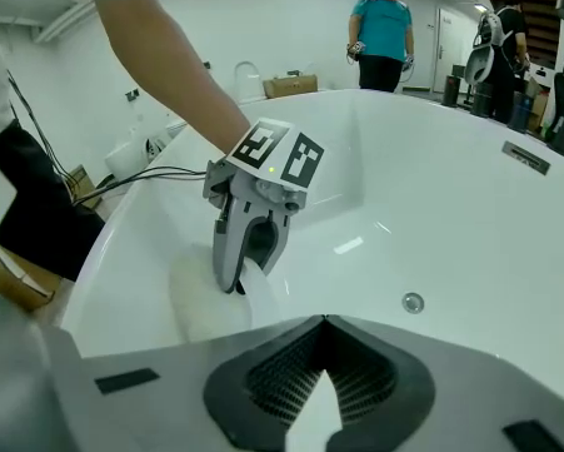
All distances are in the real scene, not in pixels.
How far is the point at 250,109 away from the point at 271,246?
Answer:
Around 65.1 cm
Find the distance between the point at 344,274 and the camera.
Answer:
Around 55.6 cm
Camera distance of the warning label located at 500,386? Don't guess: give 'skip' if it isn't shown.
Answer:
skip
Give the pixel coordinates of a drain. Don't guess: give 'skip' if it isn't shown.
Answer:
413,303
